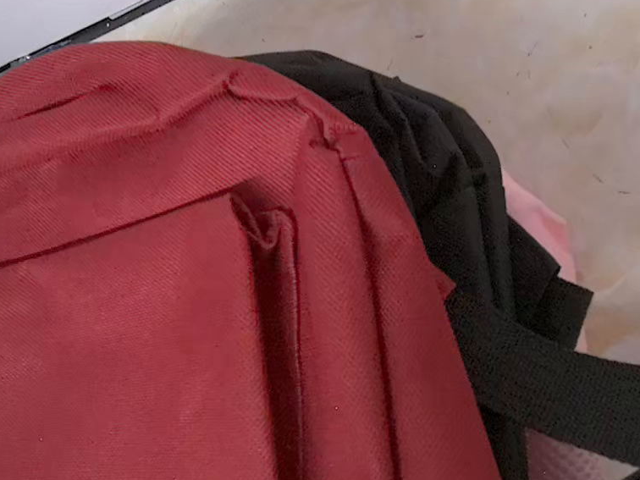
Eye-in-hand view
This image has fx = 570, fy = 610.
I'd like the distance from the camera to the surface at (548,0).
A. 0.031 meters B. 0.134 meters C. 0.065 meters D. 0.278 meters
D.
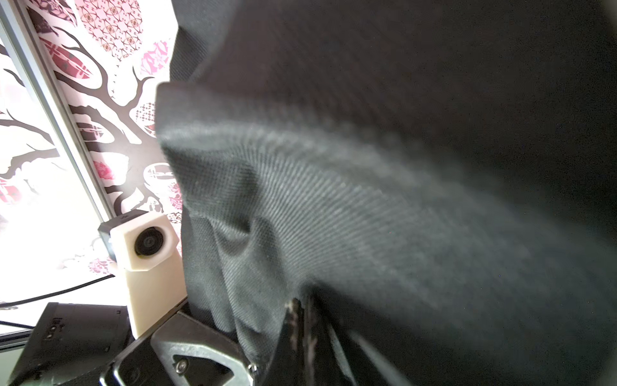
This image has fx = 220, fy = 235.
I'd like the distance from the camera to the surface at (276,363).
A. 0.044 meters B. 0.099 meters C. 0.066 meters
C.
